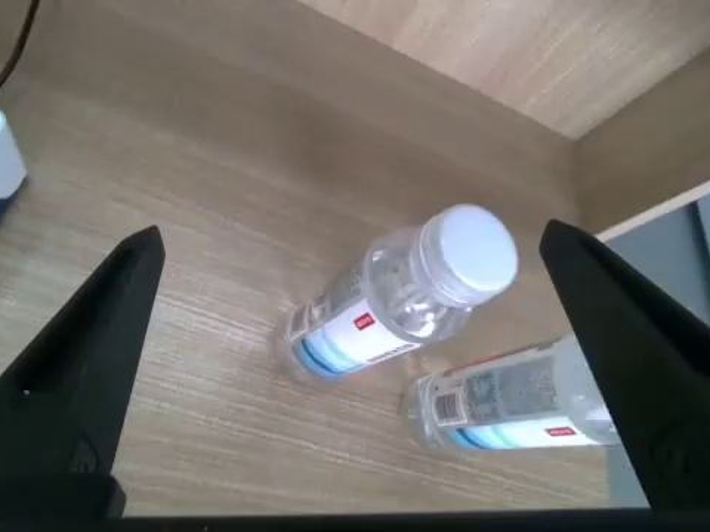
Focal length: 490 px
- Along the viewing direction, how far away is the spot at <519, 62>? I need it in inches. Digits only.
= 21.2
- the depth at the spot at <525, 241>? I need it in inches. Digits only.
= 20.4
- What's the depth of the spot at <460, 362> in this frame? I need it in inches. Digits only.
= 17.0
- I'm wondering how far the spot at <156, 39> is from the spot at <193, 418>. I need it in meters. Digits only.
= 0.320
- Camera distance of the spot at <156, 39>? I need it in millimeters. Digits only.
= 404
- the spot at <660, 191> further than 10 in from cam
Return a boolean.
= True
